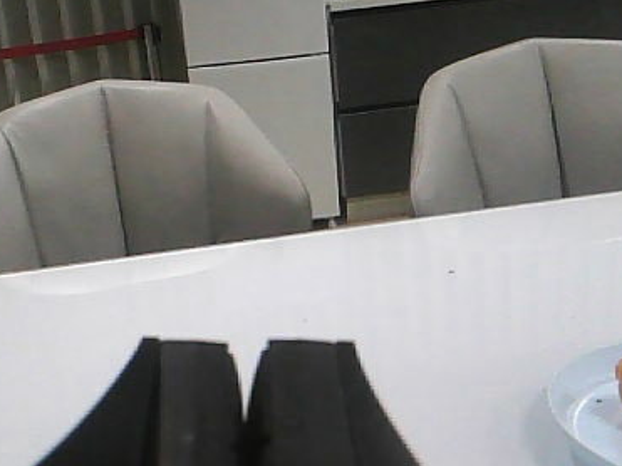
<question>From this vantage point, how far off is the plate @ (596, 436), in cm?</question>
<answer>50.1</answer>
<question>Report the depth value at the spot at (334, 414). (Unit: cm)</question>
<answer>9.9</answer>
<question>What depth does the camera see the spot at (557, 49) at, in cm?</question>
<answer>117.6</answer>
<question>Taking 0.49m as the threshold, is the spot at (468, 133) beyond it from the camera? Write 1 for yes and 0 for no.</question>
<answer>1</answer>
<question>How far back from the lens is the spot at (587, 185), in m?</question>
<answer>1.156</answer>
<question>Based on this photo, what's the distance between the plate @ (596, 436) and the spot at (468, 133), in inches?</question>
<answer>26.4</answer>
